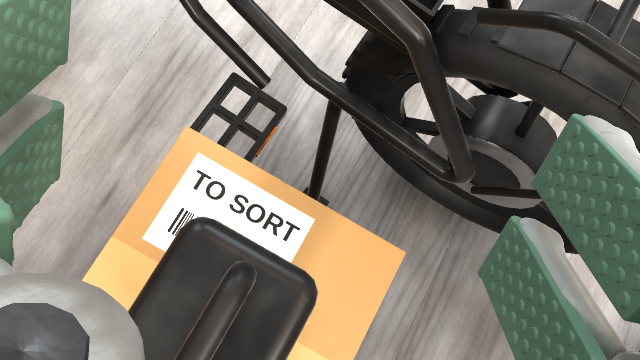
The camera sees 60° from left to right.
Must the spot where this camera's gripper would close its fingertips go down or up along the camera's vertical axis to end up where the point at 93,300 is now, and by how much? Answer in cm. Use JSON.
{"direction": "down", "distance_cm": 1.7}

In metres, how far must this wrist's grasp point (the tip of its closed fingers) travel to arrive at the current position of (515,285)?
0.059

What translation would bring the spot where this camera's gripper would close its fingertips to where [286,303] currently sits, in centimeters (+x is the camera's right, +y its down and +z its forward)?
(-1.3, 6.4, 12.2)

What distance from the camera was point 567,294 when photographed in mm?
118

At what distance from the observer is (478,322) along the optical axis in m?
0.808

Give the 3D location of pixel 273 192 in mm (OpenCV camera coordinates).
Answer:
(-45, 12, 539)

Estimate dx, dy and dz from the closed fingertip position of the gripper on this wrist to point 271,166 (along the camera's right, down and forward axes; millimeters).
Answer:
(-69, -12, 685)

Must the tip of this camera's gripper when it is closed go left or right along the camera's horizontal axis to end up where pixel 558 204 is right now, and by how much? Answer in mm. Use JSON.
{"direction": "right", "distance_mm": 56}

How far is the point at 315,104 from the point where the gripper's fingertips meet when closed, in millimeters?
727

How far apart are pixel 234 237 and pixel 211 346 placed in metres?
0.064

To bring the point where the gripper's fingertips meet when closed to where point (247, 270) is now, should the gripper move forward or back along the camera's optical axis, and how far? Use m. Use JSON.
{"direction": "forward", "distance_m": 0.089}

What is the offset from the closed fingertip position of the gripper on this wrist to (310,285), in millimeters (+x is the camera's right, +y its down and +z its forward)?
(-2, 57, 129)

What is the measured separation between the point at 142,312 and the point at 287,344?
6.5cm

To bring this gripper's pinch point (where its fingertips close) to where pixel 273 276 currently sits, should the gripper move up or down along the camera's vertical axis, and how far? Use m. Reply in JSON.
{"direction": "down", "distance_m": 0.052}

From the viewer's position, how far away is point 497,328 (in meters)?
0.811

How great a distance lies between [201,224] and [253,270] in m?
0.046

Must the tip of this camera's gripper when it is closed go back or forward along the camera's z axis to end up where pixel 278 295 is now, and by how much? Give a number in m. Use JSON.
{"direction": "forward", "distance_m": 0.122}

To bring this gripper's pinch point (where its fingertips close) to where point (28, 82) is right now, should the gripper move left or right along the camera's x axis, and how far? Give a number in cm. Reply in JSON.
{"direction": "left", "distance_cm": 5.1}

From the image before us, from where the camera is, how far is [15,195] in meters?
0.109

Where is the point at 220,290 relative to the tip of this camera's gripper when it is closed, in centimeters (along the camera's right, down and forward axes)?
(-3.5, 5.0, 8.1)
